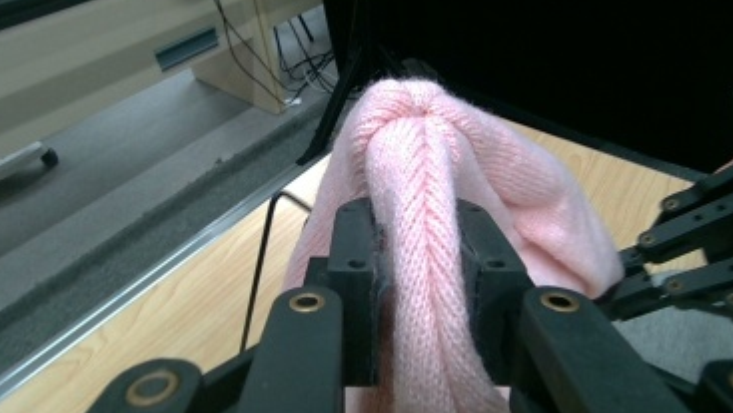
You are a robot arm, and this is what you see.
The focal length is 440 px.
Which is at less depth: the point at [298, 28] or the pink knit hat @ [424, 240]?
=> the pink knit hat @ [424, 240]
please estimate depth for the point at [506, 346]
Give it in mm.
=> 78mm
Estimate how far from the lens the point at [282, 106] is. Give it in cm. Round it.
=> 169cm
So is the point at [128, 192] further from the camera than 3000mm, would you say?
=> no
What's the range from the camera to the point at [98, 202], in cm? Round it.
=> 139cm
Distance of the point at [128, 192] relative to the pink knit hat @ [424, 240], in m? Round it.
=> 1.55m
